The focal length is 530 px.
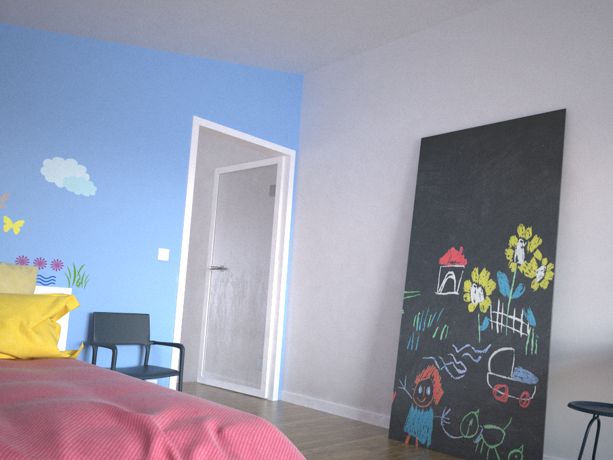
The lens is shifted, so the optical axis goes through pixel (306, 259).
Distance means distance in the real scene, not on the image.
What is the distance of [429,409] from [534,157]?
1611 mm

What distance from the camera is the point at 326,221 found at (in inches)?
169

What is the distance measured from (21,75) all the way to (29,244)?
38.8 inches

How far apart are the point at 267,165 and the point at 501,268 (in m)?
2.37

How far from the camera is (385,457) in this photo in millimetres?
2913

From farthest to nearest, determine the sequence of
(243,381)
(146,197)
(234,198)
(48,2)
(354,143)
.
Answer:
(234,198), (243,381), (354,143), (146,197), (48,2)

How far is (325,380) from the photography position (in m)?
4.11

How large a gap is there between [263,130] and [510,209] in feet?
6.99

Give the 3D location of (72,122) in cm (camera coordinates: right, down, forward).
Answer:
(-145, -85, 328)

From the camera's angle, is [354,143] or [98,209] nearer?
[98,209]

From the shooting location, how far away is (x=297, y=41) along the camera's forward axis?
380cm

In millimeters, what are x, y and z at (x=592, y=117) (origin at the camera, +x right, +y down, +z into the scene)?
(1578, -779, 2921)

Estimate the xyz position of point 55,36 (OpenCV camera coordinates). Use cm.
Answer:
(-152, -135, 322)

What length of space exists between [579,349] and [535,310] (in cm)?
30

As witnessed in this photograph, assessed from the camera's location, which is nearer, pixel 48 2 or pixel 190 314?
pixel 48 2

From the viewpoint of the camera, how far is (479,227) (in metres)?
3.22

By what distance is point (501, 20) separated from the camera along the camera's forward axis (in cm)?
338

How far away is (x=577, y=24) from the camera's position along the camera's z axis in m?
3.03

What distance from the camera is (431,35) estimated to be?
3.75 metres

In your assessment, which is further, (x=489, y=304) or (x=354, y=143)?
(x=354, y=143)

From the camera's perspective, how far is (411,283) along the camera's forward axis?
349cm

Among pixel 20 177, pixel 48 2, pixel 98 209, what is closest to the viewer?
pixel 48 2

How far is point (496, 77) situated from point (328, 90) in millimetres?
1515
